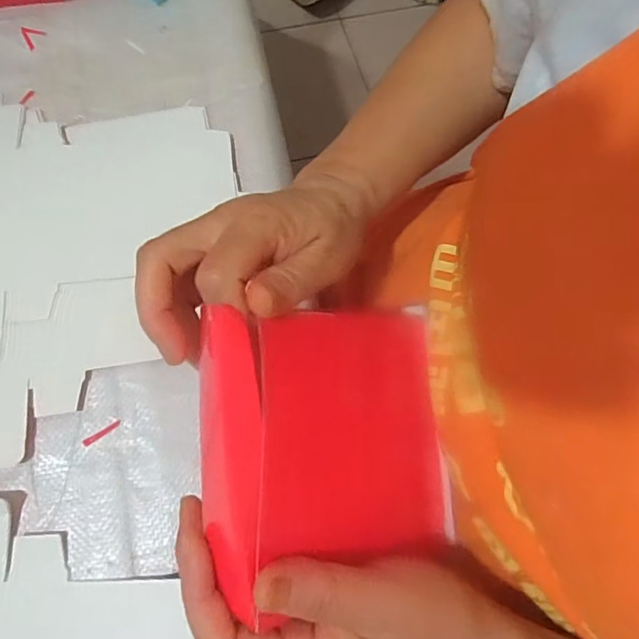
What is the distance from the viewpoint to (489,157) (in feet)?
0.731

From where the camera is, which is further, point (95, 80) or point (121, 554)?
point (95, 80)

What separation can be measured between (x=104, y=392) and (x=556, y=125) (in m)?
0.329

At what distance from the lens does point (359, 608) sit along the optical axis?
9.82 inches

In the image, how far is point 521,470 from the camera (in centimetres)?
23.5

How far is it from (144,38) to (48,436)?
0.367 metres

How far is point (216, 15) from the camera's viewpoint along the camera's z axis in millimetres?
490

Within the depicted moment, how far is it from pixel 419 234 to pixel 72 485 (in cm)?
29.2

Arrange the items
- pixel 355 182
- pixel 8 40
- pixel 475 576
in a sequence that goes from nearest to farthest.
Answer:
pixel 355 182
pixel 475 576
pixel 8 40

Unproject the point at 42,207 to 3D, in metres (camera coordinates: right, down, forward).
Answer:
(-0.226, -0.092, 0.406)

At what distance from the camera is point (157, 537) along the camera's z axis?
36.8cm

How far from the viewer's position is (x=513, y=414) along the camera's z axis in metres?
0.229

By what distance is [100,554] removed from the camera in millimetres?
361

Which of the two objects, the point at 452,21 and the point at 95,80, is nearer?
the point at 452,21

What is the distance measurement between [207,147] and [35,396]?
23.4 centimetres

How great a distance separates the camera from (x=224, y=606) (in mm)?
247

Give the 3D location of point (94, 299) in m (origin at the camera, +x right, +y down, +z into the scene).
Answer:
(-0.170, -0.017, 0.392)

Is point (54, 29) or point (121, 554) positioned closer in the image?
point (121, 554)

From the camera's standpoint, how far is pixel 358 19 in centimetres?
124.0

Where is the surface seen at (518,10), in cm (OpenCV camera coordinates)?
(10.2, -15.9, 26.0)

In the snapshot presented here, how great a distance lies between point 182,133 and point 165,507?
0.290 meters

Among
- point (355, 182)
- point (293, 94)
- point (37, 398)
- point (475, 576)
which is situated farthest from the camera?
point (293, 94)

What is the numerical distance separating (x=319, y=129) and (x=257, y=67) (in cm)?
75.1
